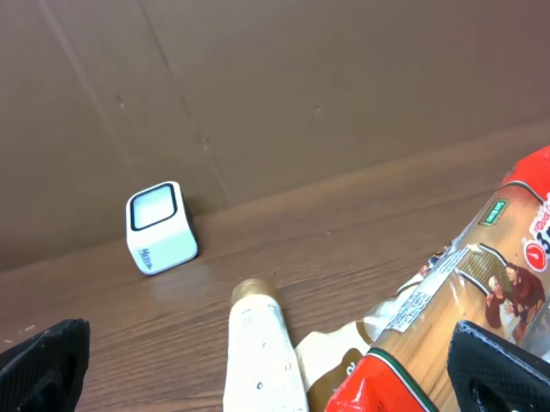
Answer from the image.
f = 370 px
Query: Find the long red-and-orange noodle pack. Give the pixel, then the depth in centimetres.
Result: x=477, y=309, 22 centimeters
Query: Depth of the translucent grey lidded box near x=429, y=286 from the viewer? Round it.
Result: translucent grey lidded box not visible
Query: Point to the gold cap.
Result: x=254, y=290
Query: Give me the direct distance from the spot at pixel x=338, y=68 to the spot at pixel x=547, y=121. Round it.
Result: 32 centimeters
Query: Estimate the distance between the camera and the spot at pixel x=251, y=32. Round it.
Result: 53 centimeters
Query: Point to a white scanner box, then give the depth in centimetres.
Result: x=160, y=229, 52 centimeters
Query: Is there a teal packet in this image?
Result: no
